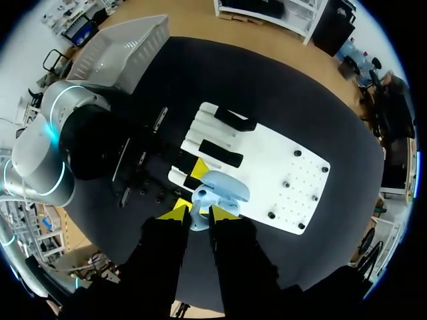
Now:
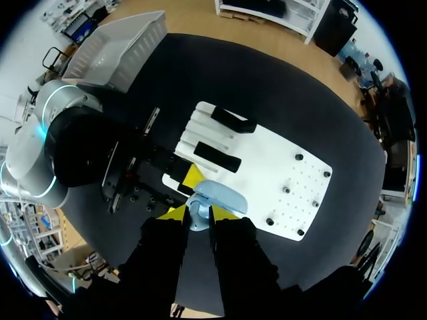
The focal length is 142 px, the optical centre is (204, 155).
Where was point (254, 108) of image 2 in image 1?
[255, 108]
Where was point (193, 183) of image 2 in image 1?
[200, 175]
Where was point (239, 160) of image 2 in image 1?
[241, 156]
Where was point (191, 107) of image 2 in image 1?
[195, 107]
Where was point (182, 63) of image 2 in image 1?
[185, 66]
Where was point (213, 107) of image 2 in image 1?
[216, 107]
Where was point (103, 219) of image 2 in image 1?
[109, 217]
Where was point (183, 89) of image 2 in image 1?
[187, 90]
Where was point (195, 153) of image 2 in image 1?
[199, 150]
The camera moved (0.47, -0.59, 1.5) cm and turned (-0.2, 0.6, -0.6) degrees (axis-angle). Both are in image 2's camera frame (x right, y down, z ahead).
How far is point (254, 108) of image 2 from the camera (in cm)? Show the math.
Same point in image 1: (255, 108)
Lens distortion: too large to triangulate
Estimated depth ≈ 22.9 cm
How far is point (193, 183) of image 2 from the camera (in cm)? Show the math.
Same point in image 1: (200, 175)
Lens distortion: small
Corrected for the turn = (200, 175) rotated by (0.2, -0.6, 0.6) degrees = (198, 174)
Disparity in y = 174 − 183 = -9 px, too small to triangulate
Estimated depth ≈ 12.7 cm
